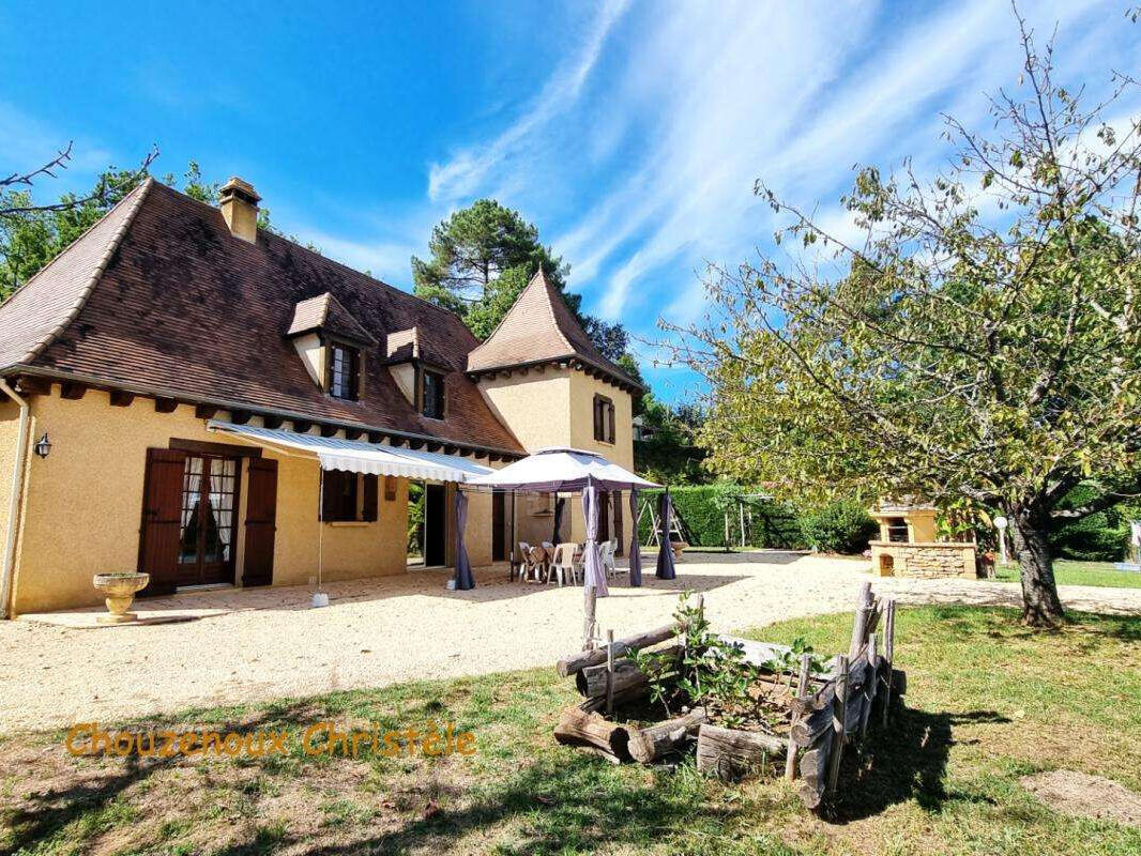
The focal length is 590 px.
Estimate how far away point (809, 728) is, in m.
3.252
